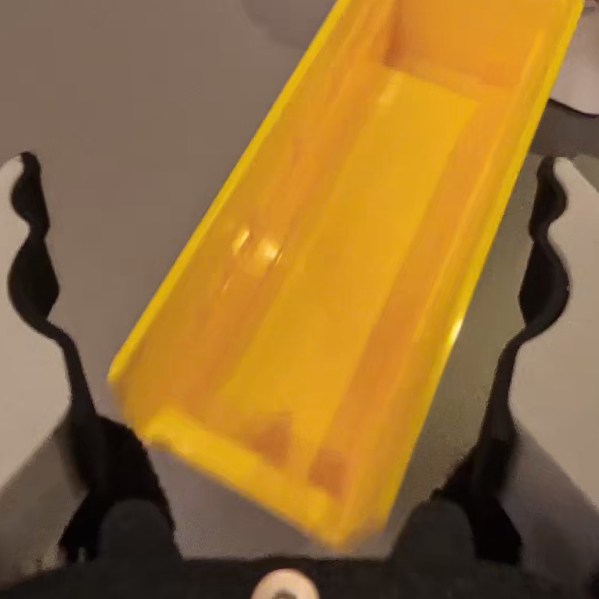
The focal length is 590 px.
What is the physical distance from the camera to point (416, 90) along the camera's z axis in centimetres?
37.4

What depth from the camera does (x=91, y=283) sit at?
1.347 feet

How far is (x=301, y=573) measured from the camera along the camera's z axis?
5.7cm

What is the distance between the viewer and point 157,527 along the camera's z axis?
0.063 m

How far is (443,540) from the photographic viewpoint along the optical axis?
6.2 cm

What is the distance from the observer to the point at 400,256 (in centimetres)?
35.2

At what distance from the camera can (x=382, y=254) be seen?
1.157ft
